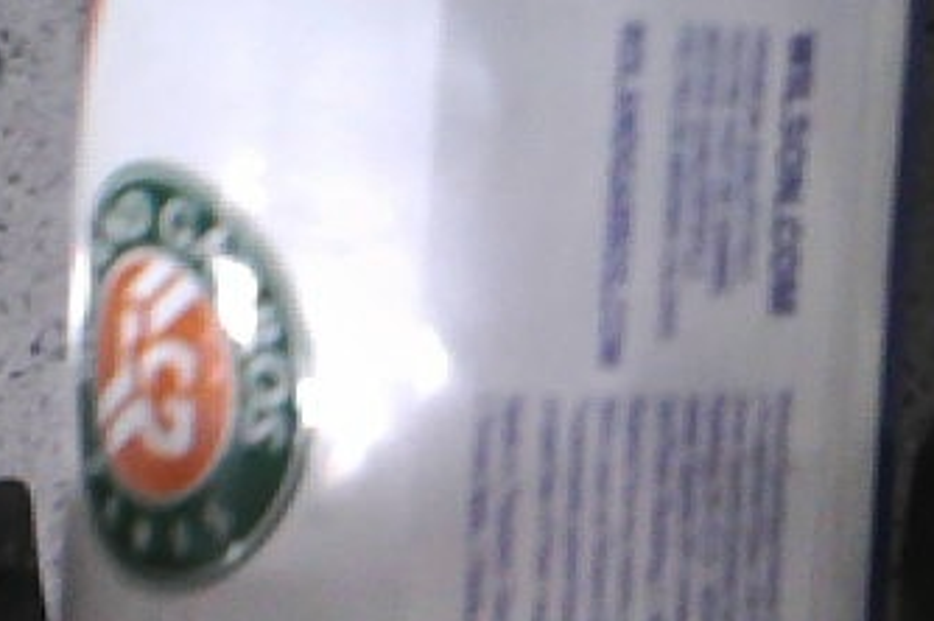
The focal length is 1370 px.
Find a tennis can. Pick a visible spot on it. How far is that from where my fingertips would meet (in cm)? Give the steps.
Where the fingertips would meet: at (482, 566), depth ≈ 11.7 cm
Tennis can: at (499, 225), depth ≈ 9.0 cm
Forward = object depth - fingertip depth = 9.0 - 11.7 = -2.7 cm
Right of the fingertips ≈ 0.0 cm
Down from the fingertips ≈ -3.0 cm
Straight-line distance = sqrt(forward^2 + right^2 + down^2) = sqrt((-2.7)^2 + 0.0^2 + (-3.0)^2) = 4.0 cm
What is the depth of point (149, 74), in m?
0.097
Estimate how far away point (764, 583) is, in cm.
9.6
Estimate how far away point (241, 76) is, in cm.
9.3
